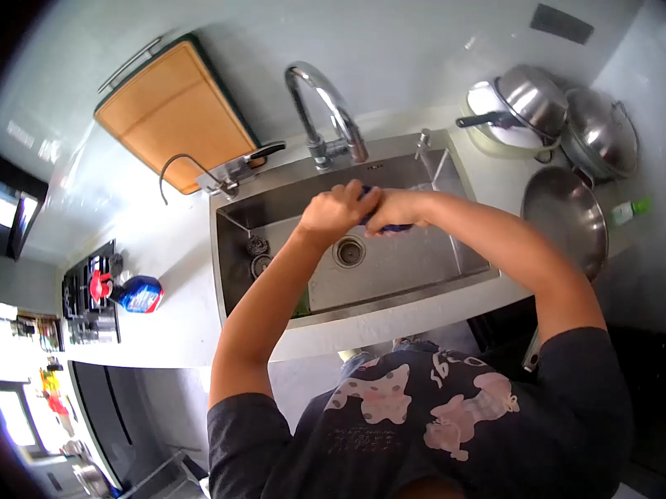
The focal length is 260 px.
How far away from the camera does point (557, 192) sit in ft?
1.571

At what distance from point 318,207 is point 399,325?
357 millimetres

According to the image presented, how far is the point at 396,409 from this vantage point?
28.0cm

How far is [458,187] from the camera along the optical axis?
0.641m

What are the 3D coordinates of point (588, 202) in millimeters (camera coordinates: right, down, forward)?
(686, -135, 424)

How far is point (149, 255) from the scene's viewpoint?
728 mm

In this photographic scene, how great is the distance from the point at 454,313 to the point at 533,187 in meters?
0.414

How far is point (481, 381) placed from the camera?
213 millimetres

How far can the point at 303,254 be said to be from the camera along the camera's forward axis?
0.342 metres

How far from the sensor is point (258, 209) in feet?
3.170

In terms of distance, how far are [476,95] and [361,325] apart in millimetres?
653

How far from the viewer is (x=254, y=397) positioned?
0.728 ft

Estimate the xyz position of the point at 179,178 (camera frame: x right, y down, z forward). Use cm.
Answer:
(-46.6, -21.0, 64.9)

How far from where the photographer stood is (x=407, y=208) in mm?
337

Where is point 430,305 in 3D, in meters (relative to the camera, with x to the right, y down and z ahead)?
(0.219, 0.127, 0.540)

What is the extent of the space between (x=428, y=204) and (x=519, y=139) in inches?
16.78
